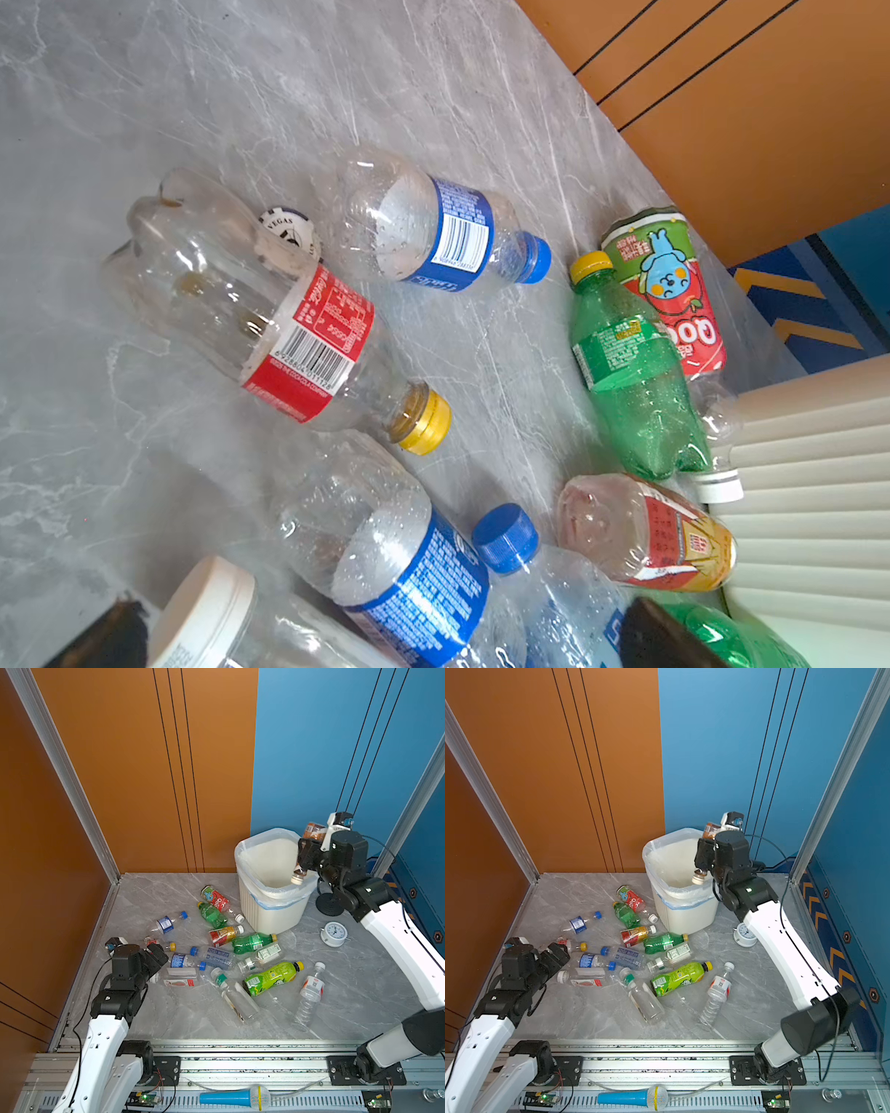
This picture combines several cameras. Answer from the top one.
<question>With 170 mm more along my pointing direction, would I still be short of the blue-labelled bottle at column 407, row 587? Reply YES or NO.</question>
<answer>NO</answer>
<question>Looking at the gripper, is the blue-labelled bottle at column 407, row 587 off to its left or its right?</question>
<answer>right</answer>
